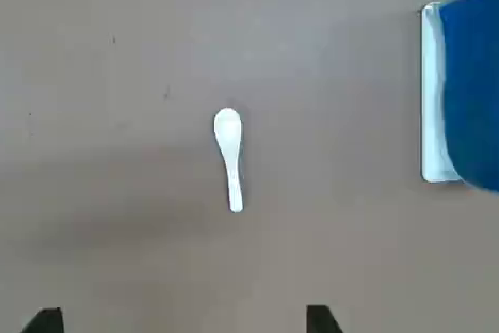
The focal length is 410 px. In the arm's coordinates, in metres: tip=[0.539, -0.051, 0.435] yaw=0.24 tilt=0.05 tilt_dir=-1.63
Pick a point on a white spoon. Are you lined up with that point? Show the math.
White spoon: at (227, 120)
Spot straight below the gripper: (210, 152)
Error right in the image ≈ 0.023 m
Error up in the image ≈ 0.046 m
Image right, in the arm's axes = (cos(yaw), sin(yaw)) = (cos(0.24), sin(0.24)) = (0.971, 0.238)
Image up, in the arm's axes = (-sin(yaw), cos(yaw)) = (-0.238, 0.971)
Move = error right × image right + error up × image up = 0.023 × (0.971, 0.238) + 0.046 × (-0.238, 0.971) = (0.011, 0.050) m
Goal = tip + move = (0.539, -0.051) + (0.011, 0.050) = (0.550, -0.001) m
Length of the move = √(0.011² + 0.050²) = 0.051 m
Lined up (within 0.02 m)? 0.051 ≥ 0.02, so no
